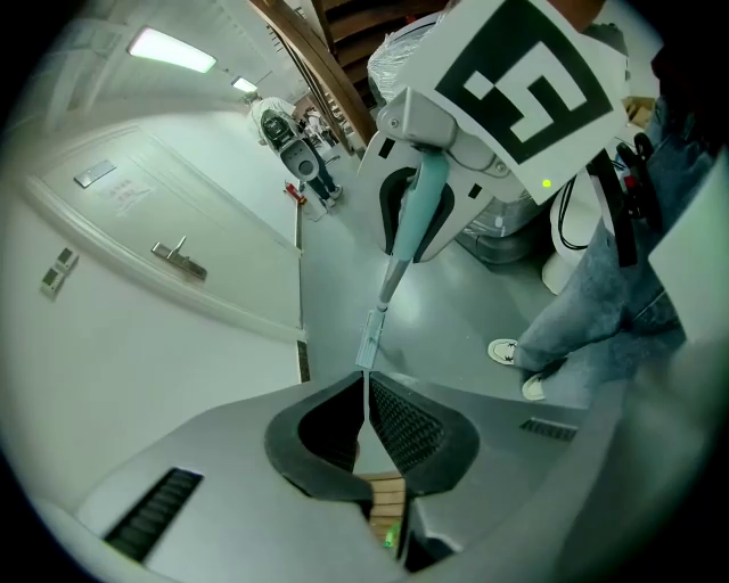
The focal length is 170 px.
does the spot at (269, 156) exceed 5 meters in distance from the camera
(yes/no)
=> No.
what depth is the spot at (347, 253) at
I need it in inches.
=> That's 67.4 inches.
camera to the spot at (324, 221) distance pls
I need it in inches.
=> 88.6 inches, roughly.
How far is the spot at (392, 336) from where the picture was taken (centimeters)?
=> Approximately 111.9 centimeters.
